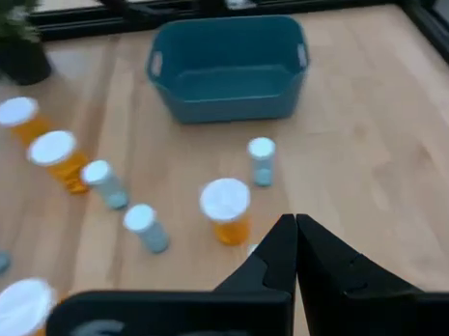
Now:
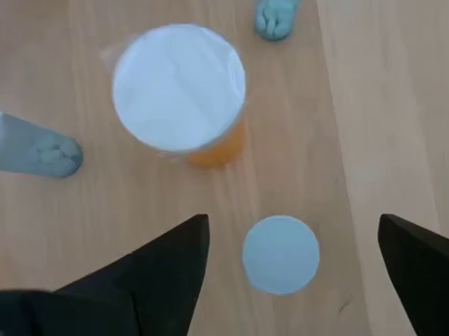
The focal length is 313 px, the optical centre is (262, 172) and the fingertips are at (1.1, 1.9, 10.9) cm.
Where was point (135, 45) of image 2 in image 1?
[211, 185]
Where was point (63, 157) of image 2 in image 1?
[162, 241]
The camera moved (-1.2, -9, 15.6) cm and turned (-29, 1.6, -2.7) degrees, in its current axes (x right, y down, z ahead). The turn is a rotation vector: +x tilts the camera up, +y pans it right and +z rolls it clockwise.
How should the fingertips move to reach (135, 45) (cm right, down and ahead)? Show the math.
Same point in image 1: (211, 185)
Lens distortion: small
Corrected for the turn = (211, 185) rotated by (29, -1.6, 2.7) degrees = (199, 12)
Parallax in x = 199 − 135 = 64 px
Pixels from centre = 199 − 262 = -63 px
Depth = (focal length × move right − pixels from centre × move ahead) ÷ parallax = (313 × (-1.2) − (-63) × 15.6) ÷ 64 = (-375.6 − (-982.8)) ÷ 64 = 607.2 ÷ 64 = 9.5 cm
Right of the camera = (x − centre x) × depth ÷ focal length = (135 − 262) × 9.5 ÷ 313 = -3.9 cm
Down from the camera = (y − centre y) × depth ÷ focal length = (45 − 172) × 9.5 ÷ 313 = -3.9 cm
From the fingertips = (right, down, depth) − fingertips = (-3.9, -3.9, 9.5) − (1.1, 1.9, 10.9) = (-5.0, -5.8, -1.4) cm
Would closing now pinch that exact spot? no
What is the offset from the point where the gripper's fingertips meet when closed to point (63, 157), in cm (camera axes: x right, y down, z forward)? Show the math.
Same point in image 1: (162, 241)
Lens distortion: small
Corrected for the turn = (162, 241) rotated by (29, -1.6, 2.7) degrees = (150, 74)
Parallax in x = 150 − 63 = 87 px
Pixels from centre = 150 − 262 = -112 px
Depth = (focal length × move right − pixels from centre × move ahead) ÷ parallax = (313 × (-1.2) − (-112) × 15.6) ÷ 87 = (-375.6 − (-1747.2)) ÷ 87 = 1371.6 ÷ 87 = 15.8 cm
Right of the camera = (x − centre x) × depth ÷ focal length = (63 − 262) × 15.8 ÷ 313 = -10.0 cm
Down from the camera = (y − centre y) × depth ÷ focal length = (157 − 172) × 15.8 ÷ 313 = -0.8 cm
From the fingertips = (right, down, depth) − fingertips = (-10.0, -0.8, 15.8) − (1.1, 1.9, 10.9) = (-11.1, -2.7, 4.9) cm
Would closing now pinch that exact spot? no
